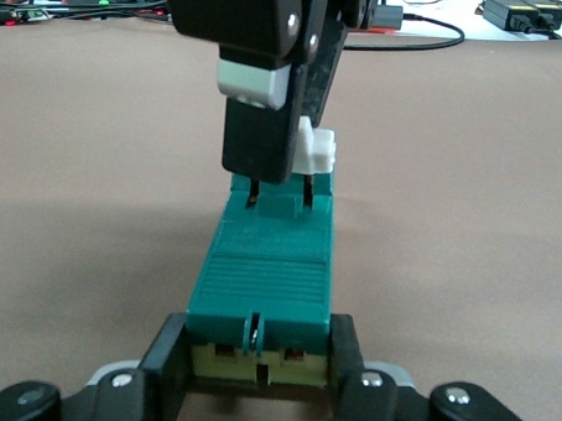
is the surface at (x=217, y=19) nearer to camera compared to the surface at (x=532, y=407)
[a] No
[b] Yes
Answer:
b
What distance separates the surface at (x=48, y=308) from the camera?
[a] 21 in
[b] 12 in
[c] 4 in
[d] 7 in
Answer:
d
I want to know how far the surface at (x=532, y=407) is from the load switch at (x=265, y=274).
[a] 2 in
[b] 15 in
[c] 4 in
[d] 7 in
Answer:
c
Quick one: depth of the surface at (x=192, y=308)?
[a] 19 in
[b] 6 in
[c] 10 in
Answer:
b
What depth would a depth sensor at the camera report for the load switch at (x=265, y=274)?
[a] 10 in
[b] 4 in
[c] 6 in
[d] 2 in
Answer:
c
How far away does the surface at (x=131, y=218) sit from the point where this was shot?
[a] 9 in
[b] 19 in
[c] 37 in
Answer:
a
